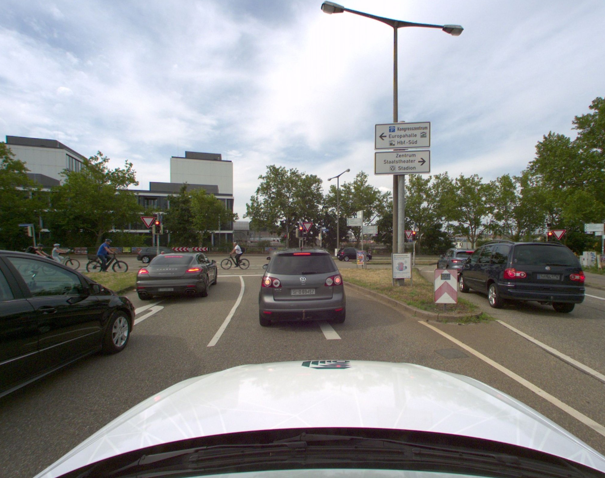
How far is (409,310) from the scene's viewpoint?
6.61 metres

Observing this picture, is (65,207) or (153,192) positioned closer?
(65,207)

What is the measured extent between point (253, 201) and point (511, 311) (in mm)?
39828

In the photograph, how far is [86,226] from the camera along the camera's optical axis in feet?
125

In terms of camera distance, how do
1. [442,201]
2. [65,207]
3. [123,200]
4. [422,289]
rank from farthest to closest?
[442,201], [123,200], [65,207], [422,289]

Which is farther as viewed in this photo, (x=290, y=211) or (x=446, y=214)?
(x=446, y=214)

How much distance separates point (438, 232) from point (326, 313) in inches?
2046

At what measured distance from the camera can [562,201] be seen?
107ft

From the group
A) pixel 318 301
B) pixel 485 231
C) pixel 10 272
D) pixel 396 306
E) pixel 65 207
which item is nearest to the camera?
pixel 10 272

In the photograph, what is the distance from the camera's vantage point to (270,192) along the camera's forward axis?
4481cm

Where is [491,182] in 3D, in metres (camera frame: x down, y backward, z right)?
(-10.49, -53.71, 35.96)

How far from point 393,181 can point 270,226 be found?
3361 cm

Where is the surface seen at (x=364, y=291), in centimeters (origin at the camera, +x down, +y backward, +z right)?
(177, -986, 214)

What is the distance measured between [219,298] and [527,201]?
61.5m

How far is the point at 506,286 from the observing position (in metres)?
6.57

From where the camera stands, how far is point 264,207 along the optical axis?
43839 mm

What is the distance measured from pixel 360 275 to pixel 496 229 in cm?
5601

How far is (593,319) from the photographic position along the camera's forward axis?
6017 mm

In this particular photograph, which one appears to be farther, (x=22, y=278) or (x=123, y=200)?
(x=123, y=200)

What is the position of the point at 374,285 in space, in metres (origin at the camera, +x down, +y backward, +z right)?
(1.65, -10.37, 2.64)

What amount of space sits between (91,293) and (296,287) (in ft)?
9.82

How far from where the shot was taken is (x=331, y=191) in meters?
45.2

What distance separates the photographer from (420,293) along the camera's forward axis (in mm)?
8037
